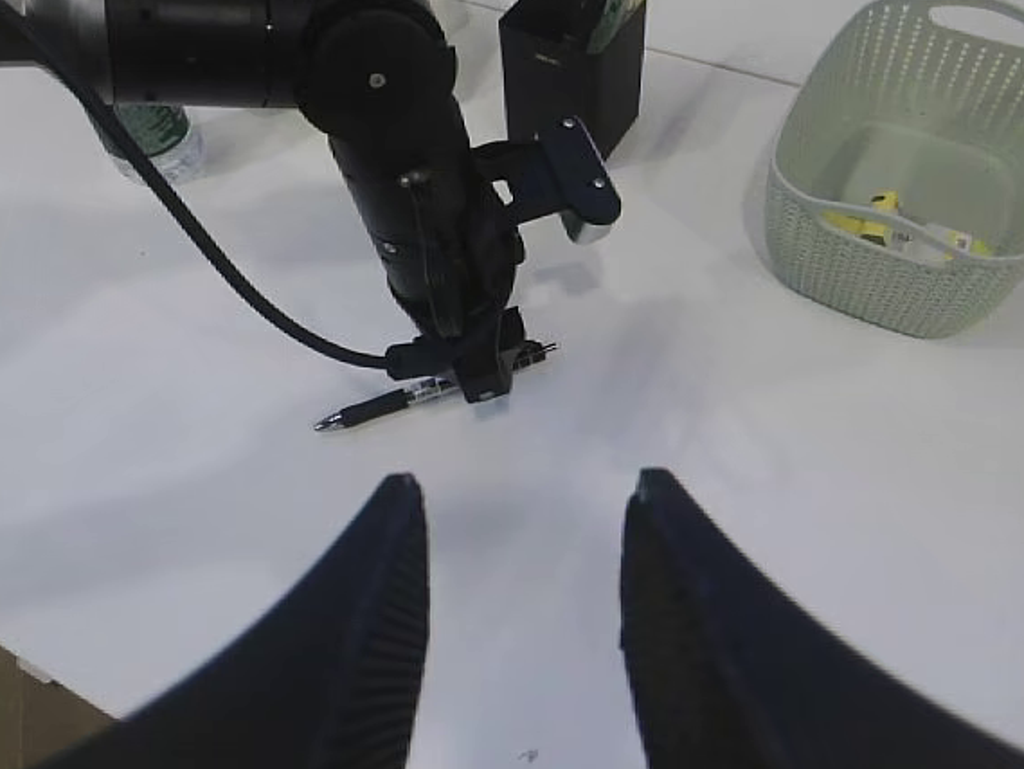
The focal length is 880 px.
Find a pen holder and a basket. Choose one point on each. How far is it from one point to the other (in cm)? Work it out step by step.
Pen holder: at (553, 80), depth ≈ 57.7 cm
Basket: at (952, 119), depth ≈ 60.8 cm
Offset in the image plane ≈ 27.4 cm
Depth offset = 60.8 - 57.7 = 3.1 cm
Total distance = √(offset in the image plane² + depth offset²) = √(27.4² + 3.1²) = 27.6 cm
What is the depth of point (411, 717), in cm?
10.6
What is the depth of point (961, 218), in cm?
57.7
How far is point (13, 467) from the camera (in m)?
0.504
